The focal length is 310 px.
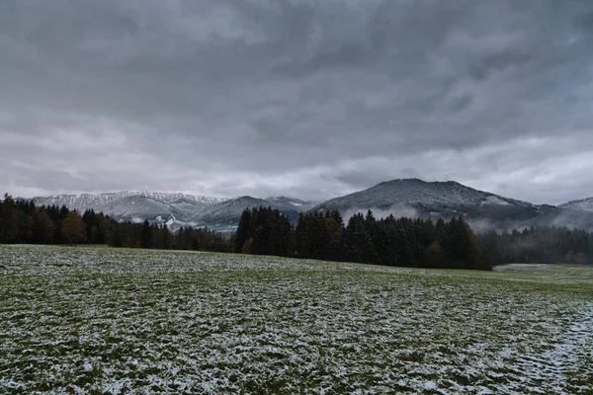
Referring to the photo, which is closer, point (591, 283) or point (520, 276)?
point (591, 283)

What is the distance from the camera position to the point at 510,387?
34.9ft

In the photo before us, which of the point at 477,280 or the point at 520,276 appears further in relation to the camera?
the point at 520,276

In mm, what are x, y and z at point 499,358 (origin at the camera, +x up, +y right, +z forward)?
(-6828, 8583, 13039)

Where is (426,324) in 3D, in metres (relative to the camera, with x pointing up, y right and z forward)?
(-7.18, 7.35, 17.45)

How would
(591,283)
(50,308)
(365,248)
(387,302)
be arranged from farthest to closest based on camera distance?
(365,248) → (591,283) → (387,302) → (50,308)

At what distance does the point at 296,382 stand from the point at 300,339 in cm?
360

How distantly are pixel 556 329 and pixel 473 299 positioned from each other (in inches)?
312

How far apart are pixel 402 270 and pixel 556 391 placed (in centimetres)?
4532

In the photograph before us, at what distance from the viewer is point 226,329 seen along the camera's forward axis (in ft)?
47.6

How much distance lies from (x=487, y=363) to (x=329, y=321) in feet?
24.1

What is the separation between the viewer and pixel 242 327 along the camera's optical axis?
48.7ft

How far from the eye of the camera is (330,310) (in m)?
19.2

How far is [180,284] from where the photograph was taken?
2427 centimetres

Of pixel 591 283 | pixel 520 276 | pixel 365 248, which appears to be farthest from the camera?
pixel 365 248

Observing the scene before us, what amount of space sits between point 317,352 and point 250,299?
8929 mm

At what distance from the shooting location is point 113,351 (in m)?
11.5

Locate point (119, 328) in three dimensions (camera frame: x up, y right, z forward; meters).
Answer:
(-5.84, -7.91, 13.76)

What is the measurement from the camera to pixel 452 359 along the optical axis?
12609 mm

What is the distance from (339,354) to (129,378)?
7.58 metres

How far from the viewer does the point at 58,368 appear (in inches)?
396

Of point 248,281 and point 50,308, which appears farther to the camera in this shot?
point 248,281

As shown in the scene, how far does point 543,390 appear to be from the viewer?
10.5 m
